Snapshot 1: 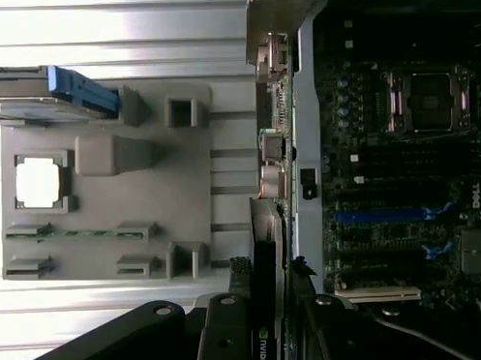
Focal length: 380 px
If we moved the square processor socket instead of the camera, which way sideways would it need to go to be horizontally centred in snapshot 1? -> Left.
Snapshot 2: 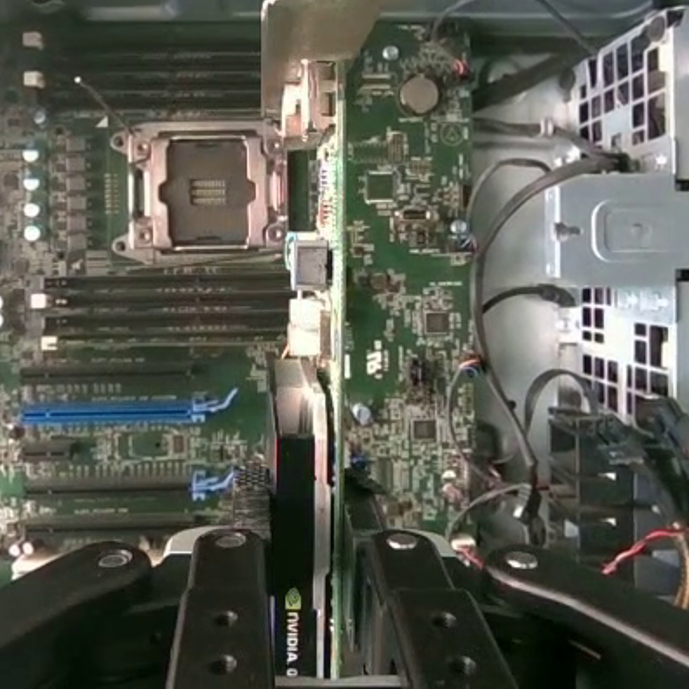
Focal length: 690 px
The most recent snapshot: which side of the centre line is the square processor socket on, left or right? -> Left.
